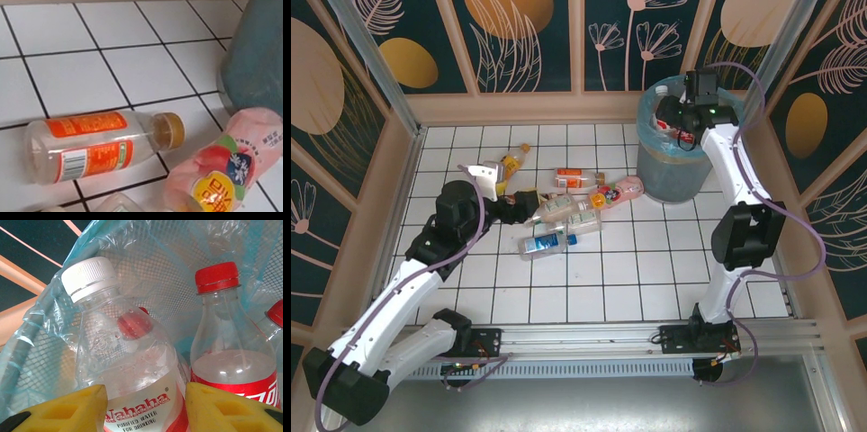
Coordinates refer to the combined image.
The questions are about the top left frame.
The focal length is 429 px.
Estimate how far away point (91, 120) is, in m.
0.39
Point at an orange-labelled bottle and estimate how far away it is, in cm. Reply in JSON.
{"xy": [97, 148], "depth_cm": 38.1}
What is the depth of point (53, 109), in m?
0.47
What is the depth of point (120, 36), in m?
0.59
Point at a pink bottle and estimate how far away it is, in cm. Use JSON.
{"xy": [234, 165], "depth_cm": 40.6}
